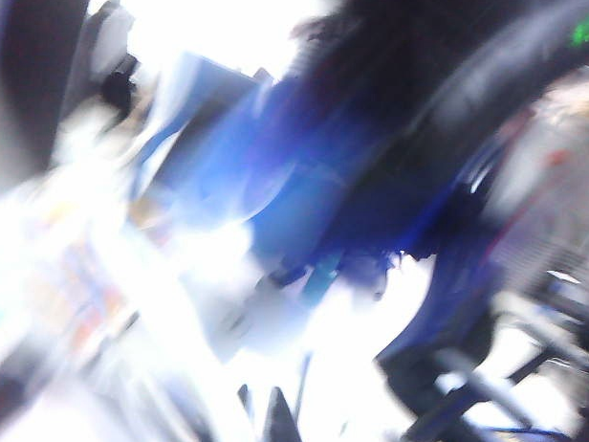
Give me the depth of the point at column 312, row 311. No need to be exact.
Answer:
0.77 m
depth of the point at column 8, row 420
No need to be exact.
Answer:
0.39 m
Would you say the point at column 81, row 415 is behind the point at column 316, row 360, depth-wise, from the camera's view? Yes or no?
Answer:
No
How far is the point at column 55, row 63 from where the picture was taken? No need to be exact.
Answer:
0.40 m
What is the direct line distance between the point at column 55, row 63 and the point at column 81, row 415? No need to be exact.
Answer:
0.33 m
depth from camera for the point at column 10, row 345
No need to be exact.
Answer:
0.40 m
Estimate how far from the lens the point at column 215, row 338 is. No need to be exact.
Answer:
0.59 m
